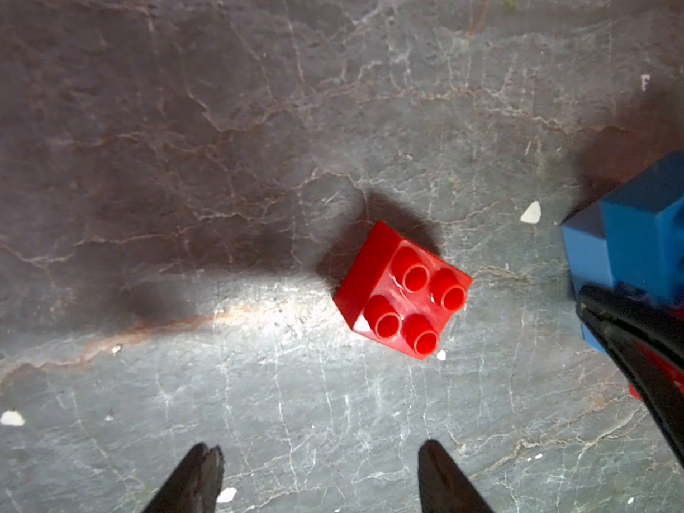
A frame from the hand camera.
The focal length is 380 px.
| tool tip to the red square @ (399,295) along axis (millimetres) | 37 |
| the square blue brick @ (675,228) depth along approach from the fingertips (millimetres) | 44 |
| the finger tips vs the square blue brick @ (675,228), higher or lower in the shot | lower |
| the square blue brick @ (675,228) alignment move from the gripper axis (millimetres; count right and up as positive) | [111, 41] |
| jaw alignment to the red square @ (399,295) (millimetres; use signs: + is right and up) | [26, 23] |
